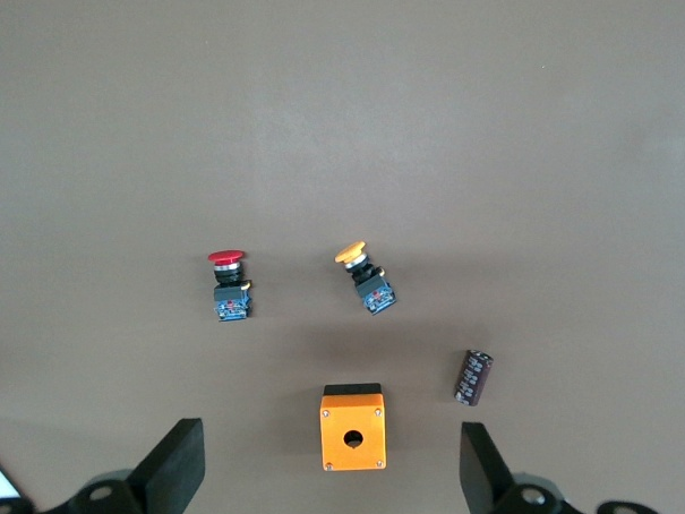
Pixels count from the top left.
> Project the fingertip-to-red-capped button vector onto the approach axis: how long is it? In m, please. No need to be exact.
~0.34 m
> In the gripper frame, what's the up/down move from the current aim to the red-capped button? In m, please. No need to be exact.
up 0.04 m
> Is the gripper to the left of the red-capped button in the image? Yes or no?
no
